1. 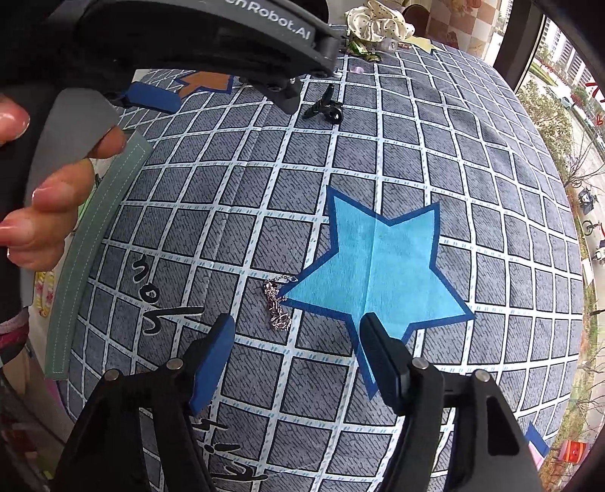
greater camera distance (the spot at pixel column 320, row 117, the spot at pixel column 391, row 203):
the spot at pixel column 320, row 117
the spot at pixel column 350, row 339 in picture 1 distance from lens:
13.0 centimetres
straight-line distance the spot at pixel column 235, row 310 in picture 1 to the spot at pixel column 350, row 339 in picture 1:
7.4 centimetres
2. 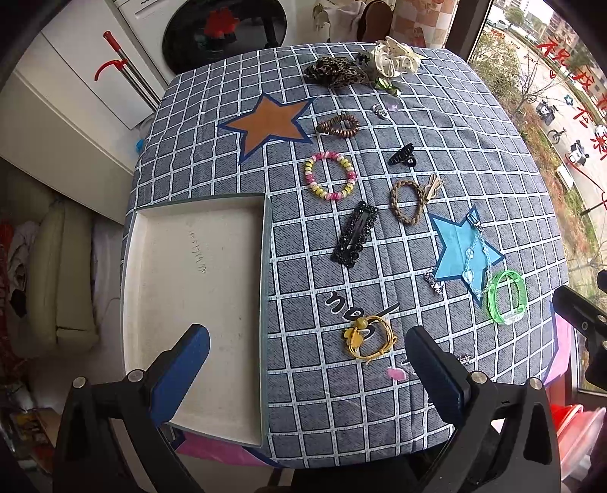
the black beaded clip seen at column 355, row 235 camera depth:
26.5 centimetres
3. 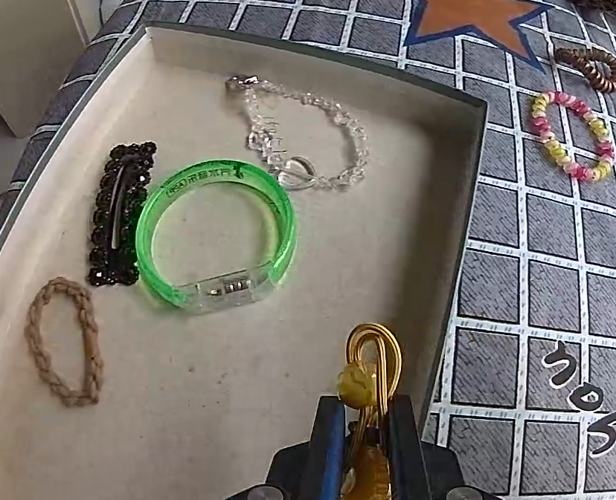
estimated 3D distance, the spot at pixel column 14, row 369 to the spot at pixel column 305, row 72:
22.3 centimetres
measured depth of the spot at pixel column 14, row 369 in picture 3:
19.2 centimetres
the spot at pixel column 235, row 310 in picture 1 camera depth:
14.3 centimetres
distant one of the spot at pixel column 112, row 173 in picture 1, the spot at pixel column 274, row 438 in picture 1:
the spot at pixel column 112, row 173 in picture 1
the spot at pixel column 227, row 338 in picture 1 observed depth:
9.8 centimetres
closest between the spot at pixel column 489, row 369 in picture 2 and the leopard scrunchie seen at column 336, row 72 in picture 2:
the spot at pixel column 489, row 369 in picture 2
